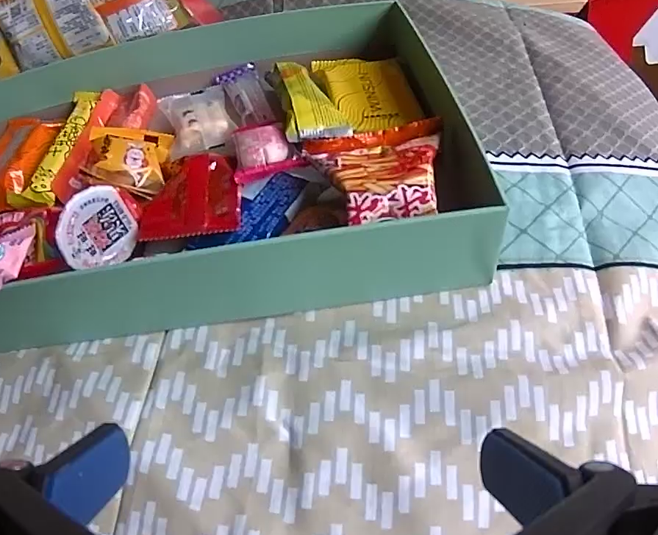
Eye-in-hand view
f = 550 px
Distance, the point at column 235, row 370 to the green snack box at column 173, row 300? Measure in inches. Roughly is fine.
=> 2 inches.
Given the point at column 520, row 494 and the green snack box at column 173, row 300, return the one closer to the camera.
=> The point at column 520, row 494.
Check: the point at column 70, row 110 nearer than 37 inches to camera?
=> Yes.
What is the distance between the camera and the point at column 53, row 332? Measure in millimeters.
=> 269 millimeters.
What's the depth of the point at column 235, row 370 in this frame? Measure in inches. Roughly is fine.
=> 10 inches.
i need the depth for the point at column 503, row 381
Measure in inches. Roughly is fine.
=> 10 inches.
